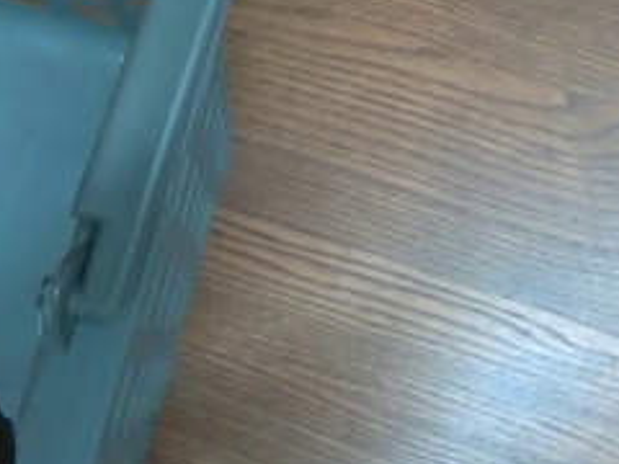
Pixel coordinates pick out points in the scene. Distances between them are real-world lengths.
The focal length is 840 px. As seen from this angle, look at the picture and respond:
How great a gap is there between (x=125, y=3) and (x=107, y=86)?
0.184 ft

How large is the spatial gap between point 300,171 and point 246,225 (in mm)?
40

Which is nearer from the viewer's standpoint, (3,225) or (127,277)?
(127,277)

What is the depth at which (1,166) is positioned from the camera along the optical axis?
44.2cm

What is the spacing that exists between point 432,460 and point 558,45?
238mm

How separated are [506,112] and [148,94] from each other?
31.6 centimetres

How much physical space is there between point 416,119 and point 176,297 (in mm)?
163

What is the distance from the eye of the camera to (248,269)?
456 mm

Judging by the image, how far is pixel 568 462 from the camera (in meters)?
0.431

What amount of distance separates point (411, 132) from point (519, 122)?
0.062 meters

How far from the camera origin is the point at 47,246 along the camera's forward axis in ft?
1.425

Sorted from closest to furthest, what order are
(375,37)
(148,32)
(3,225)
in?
(148,32) → (3,225) → (375,37)

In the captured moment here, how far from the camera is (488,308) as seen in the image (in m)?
0.445

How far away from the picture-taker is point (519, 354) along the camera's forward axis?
440mm

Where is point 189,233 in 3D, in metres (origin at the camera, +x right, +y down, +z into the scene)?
(-0.049, 0.000, 0.372)

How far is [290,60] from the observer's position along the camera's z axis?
0.471 meters

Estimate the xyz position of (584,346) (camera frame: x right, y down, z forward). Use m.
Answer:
(0.147, 0.062, 0.438)

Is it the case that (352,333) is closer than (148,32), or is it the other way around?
(148,32)

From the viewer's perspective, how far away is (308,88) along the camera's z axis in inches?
18.42

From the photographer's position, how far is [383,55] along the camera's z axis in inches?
18.41

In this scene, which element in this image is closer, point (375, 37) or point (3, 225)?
point (3, 225)

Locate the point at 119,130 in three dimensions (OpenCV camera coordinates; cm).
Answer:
(-3.8, -2.1, 17.9)

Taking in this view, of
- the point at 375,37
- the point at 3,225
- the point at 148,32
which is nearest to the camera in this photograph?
the point at 148,32
